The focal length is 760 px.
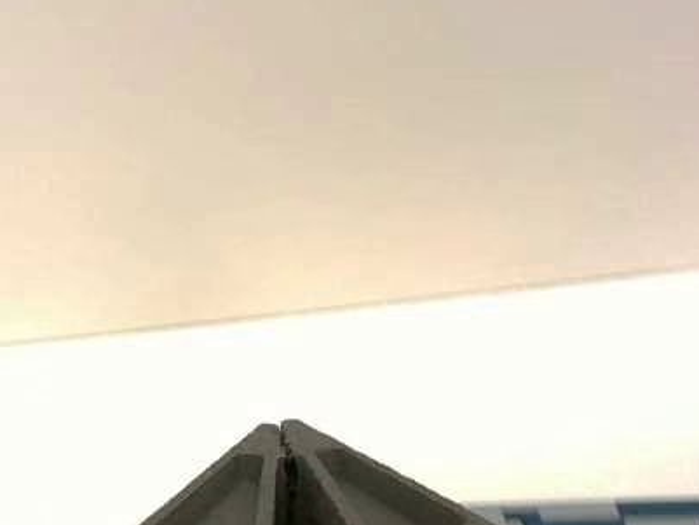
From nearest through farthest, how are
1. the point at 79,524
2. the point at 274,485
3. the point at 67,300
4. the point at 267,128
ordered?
the point at 274,485 < the point at 79,524 < the point at 267,128 < the point at 67,300

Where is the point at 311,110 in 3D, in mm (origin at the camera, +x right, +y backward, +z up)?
(-25, -472, 92)

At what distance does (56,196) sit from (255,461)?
40.7 centimetres

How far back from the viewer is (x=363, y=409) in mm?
495

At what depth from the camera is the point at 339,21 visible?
443mm

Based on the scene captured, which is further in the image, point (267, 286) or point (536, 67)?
point (267, 286)

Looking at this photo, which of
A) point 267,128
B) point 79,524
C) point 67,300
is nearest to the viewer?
point 79,524

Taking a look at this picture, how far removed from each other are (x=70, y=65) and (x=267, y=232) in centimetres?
16.9

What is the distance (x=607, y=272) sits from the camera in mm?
597

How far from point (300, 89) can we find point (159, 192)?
0.367ft

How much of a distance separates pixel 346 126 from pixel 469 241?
133mm

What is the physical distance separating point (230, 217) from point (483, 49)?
0.186 m

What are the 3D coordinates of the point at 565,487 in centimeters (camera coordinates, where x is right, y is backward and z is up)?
(12.3, -45.1, -13.1)

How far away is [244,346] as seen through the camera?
1.767 ft

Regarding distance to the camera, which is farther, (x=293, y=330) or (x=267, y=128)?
(x=293, y=330)

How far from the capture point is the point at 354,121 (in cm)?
48.2

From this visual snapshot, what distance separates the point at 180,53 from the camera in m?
0.434

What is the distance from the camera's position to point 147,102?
0.447 meters

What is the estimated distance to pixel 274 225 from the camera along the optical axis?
0.517m

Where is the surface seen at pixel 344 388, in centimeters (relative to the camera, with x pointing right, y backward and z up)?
(-0.4, -50.9, -8.5)

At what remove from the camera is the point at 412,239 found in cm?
54.5

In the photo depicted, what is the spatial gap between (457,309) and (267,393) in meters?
0.156

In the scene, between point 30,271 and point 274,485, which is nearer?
point 274,485
